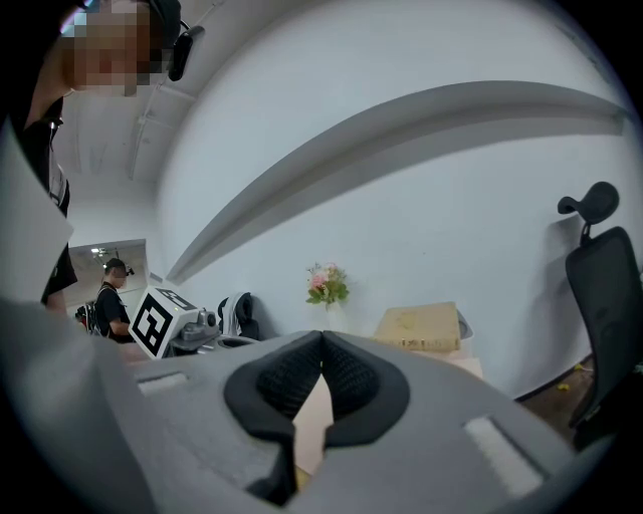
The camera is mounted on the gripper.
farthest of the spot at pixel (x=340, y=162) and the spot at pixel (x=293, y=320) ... spot at pixel (x=293, y=320)
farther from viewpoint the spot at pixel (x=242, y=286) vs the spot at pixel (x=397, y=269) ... spot at pixel (x=242, y=286)
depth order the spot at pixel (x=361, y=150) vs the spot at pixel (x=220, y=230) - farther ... spot at pixel (x=220, y=230)
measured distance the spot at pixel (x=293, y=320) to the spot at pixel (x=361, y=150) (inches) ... 33.6
